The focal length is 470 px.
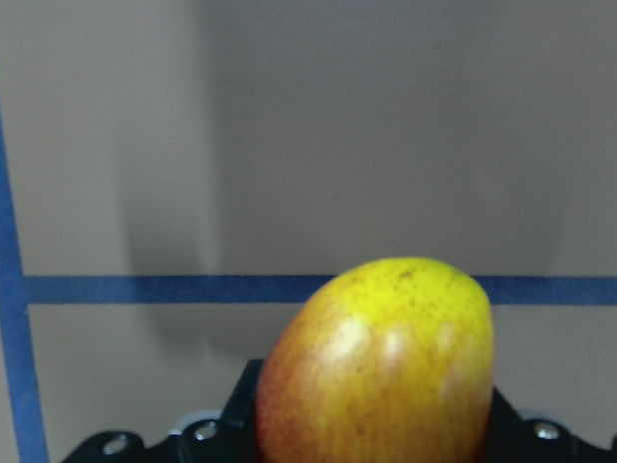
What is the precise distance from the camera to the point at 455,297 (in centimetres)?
12.3

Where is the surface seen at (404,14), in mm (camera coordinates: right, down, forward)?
(30, -68, 144)

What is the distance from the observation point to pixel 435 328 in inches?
4.55

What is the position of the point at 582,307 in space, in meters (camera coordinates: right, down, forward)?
(0.100, 0.027, 0.166)

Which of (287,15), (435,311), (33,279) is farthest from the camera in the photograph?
(33,279)

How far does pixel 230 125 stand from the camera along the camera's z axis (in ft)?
0.504

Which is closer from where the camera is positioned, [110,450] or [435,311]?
[110,450]

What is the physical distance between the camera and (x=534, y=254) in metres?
0.162

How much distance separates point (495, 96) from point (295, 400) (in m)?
0.113

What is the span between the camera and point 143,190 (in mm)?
159

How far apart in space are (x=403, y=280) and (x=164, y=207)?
0.280ft

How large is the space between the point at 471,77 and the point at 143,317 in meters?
0.140

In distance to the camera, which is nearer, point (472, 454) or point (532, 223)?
point (472, 454)

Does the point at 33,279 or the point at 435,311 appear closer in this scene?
the point at 435,311

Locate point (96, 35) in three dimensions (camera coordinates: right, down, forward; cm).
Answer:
(-6.7, -6.2, 14.7)

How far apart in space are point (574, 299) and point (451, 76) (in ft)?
0.300

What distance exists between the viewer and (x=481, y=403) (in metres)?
0.114

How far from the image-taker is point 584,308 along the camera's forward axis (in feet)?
0.546

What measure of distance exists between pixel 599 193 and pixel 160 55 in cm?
15.3

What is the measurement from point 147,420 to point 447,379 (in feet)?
0.403

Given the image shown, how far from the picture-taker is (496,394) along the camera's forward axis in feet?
0.402

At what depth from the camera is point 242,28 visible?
14.6 cm

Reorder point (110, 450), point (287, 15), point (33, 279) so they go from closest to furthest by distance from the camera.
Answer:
point (110, 450) < point (287, 15) < point (33, 279)
